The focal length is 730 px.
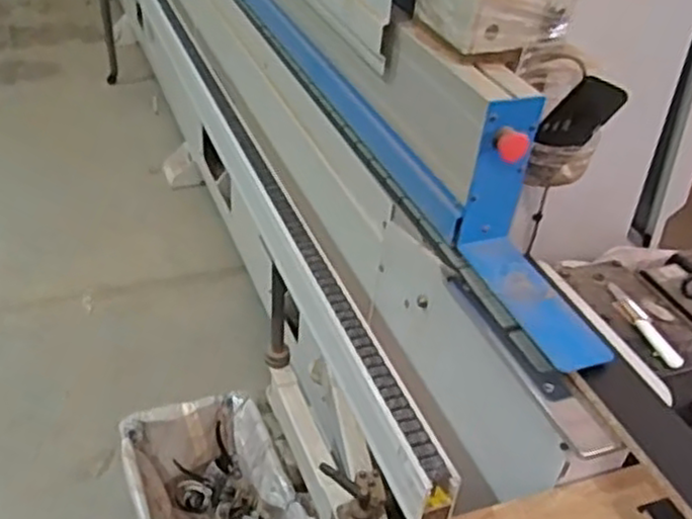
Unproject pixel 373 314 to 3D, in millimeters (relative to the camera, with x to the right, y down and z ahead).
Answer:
(50, 105, 1356)

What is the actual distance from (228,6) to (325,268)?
1151 millimetres

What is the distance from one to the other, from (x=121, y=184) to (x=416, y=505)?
90.23 inches

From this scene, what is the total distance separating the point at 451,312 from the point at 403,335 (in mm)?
161

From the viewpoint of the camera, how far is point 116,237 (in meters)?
2.55

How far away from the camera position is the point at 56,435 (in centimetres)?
177.6

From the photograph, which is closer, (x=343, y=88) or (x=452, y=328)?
(x=452, y=328)

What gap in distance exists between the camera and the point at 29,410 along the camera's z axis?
1.83 m

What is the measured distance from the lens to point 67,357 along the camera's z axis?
1.99 metres

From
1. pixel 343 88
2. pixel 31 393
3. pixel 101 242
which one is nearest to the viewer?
pixel 343 88

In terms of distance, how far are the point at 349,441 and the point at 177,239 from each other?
1478 millimetres

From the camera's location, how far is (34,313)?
6.893ft

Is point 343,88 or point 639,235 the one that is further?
point 639,235

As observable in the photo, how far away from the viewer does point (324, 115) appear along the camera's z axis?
148.5cm

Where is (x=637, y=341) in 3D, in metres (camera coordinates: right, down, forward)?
(0.392, 0.113, 0.988)

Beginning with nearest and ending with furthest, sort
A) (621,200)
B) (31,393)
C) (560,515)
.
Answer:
1. (560,515)
2. (621,200)
3. (31,393)

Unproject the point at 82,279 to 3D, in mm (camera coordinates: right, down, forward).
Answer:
(-853, 69, 2320)

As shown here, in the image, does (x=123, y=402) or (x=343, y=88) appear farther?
(x=123, y=402)

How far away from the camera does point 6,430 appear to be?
1.77 metres

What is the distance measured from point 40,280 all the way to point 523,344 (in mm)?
1824

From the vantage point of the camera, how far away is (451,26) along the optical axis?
964 millimetres

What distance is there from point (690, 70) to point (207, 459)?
129.5cm

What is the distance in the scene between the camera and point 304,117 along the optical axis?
1600 mm
